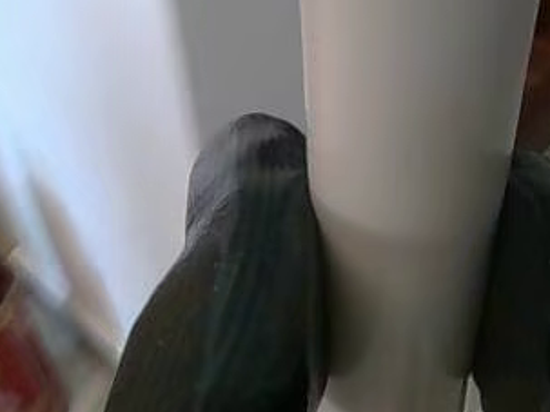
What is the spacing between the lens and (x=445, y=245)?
74mm

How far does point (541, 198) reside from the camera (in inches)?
2.88

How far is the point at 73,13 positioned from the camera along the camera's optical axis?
513mm

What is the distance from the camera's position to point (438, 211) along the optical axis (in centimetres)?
7.1

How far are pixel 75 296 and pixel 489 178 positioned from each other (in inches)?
36.25

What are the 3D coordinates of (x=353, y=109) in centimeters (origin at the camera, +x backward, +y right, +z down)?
(-6.6, 0.7, -0.9)

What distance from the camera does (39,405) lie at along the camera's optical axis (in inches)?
35.26

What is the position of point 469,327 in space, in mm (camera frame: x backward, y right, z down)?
(-85, 22, 14)

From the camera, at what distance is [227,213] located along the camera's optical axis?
7.1 cm

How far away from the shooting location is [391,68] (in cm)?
6.2

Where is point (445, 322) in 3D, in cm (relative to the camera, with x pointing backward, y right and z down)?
(-8.1, 1.9, 1.3)

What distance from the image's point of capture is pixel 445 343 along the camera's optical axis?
8.4 centimetres

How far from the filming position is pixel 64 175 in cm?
74.5

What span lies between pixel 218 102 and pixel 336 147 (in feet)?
1.433

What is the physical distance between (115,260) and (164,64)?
0.355m

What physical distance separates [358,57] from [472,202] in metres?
0.020
